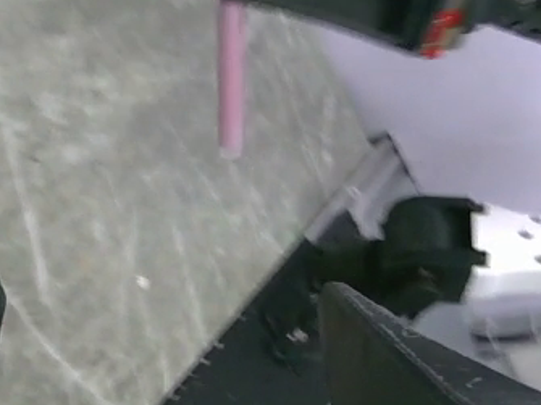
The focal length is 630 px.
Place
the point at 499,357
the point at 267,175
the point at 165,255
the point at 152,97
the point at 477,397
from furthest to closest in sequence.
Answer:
the point at 499,357, the point at 267,175, the point at 152,97, the point at 165,255, the point at 477,397

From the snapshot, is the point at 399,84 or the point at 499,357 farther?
the point at 499,357

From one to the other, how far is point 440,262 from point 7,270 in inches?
12.34

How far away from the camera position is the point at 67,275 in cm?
38.7

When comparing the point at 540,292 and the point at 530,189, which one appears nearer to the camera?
the point at 540,292

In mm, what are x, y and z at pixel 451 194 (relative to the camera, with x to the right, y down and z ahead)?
(224, -10, 831)

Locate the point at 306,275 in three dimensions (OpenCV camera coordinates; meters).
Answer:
(0.031, 0.066, 0.580)

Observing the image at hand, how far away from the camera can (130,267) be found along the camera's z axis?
0.431 m

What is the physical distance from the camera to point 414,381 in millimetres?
91

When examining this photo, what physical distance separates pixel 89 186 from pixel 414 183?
20.58 inches

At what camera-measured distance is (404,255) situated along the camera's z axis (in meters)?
0.507

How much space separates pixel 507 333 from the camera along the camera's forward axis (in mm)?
848

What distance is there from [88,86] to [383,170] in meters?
0.438

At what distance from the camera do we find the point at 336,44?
2.603 ft

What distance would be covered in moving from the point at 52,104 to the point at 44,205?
0.075 meters

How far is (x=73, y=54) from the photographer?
44.5 centimetres

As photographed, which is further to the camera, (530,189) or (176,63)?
(530,189)

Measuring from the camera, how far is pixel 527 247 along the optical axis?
50.0 centimetres

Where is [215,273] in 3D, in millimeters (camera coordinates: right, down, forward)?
(-44, 56, 500)

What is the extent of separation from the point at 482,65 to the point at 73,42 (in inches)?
18.91

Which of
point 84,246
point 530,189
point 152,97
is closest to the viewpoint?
point 84,246

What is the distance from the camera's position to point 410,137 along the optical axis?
32.29 inches

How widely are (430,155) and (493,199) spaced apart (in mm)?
91
